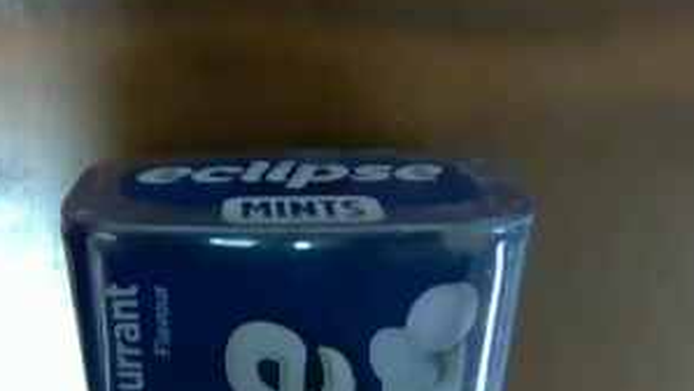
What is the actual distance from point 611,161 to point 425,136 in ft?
0.073

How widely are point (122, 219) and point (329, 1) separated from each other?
0.117ft

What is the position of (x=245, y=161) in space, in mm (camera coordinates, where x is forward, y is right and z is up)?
(75, -10, 3)

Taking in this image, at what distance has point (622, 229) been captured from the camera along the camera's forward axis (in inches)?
3.74

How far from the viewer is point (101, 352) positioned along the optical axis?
2.44 inches

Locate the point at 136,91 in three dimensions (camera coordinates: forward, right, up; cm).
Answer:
(8.3, -2.3, 1.1)

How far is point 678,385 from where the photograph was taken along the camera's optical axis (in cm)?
10.4

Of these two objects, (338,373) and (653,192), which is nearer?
(338,373)

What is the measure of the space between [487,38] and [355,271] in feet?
0.121

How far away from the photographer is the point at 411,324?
62 millimetres

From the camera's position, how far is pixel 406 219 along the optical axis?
0.062 meters

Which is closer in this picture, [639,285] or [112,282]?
[112,282]

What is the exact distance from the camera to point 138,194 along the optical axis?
0.217 feet

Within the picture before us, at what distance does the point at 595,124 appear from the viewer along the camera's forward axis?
0.296 feet

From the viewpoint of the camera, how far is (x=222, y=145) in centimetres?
8.6

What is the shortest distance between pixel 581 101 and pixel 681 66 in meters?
0.011

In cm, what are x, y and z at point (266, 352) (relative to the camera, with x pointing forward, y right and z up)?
(6.2, -0.7, -1.3)

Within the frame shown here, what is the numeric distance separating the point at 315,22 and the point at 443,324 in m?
0.038

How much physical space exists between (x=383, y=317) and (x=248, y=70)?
35 mm

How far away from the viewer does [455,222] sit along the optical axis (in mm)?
62

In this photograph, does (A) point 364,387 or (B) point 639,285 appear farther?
(B) point 639,285
